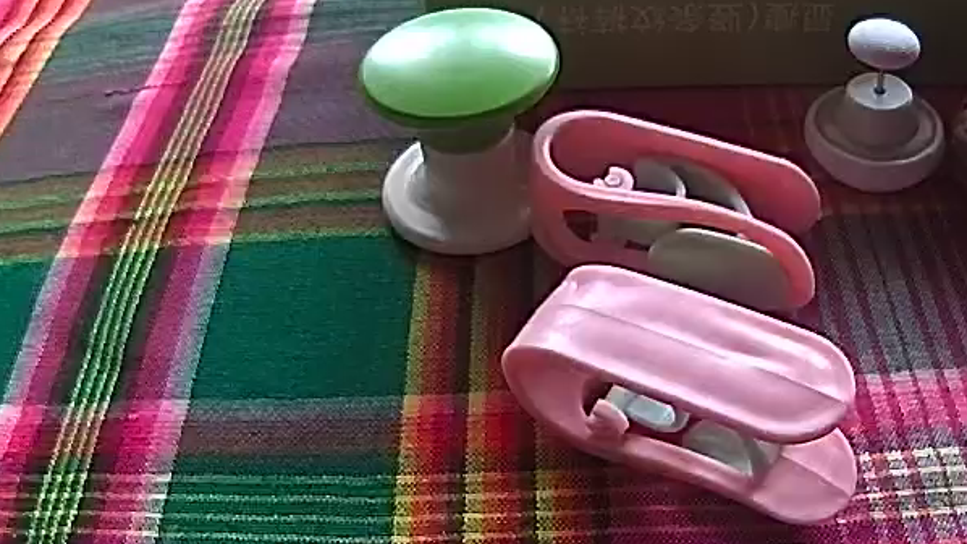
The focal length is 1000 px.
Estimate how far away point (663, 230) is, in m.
0.154
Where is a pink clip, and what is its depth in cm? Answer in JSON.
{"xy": [670, 379], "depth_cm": 12.4}
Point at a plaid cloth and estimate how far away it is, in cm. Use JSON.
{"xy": [23, 402], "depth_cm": 15.2}
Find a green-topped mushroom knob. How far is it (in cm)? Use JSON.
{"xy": [453, 80], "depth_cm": 15.3}
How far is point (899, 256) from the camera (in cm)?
17.0
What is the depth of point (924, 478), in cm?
13.9
